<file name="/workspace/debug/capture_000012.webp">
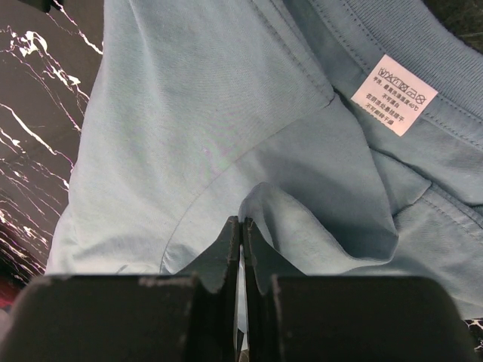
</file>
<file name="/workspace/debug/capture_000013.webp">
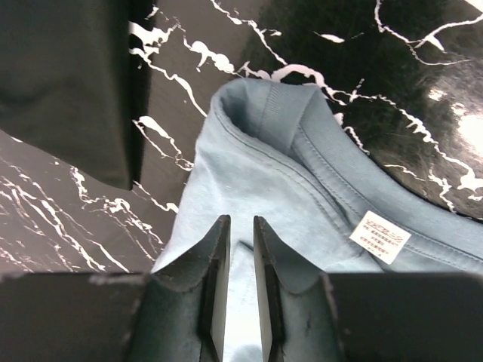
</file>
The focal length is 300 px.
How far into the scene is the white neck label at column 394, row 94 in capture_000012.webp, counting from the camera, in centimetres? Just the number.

11.1

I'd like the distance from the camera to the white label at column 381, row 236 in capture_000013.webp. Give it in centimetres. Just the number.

15.8

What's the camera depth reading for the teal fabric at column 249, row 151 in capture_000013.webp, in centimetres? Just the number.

16.3

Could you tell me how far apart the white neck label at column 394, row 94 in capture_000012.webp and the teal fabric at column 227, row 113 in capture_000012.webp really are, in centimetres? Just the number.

7.7

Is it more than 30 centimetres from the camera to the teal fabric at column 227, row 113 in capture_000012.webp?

No.

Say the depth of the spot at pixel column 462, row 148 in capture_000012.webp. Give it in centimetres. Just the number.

12.1

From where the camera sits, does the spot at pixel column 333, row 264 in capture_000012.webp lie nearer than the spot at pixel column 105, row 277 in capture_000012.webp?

No.

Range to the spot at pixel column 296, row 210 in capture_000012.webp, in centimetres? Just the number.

16.9

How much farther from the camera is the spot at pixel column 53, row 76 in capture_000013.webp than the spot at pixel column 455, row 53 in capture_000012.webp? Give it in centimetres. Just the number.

10.8

